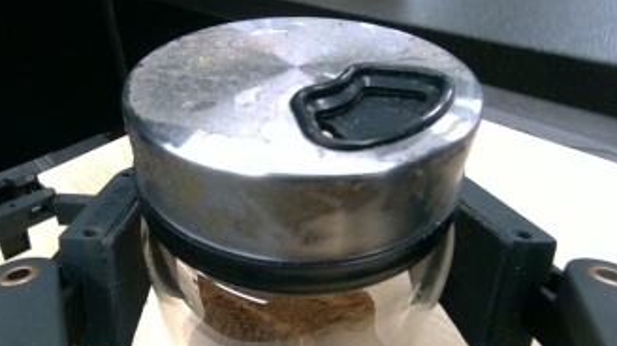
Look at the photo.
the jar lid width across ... 0.05m
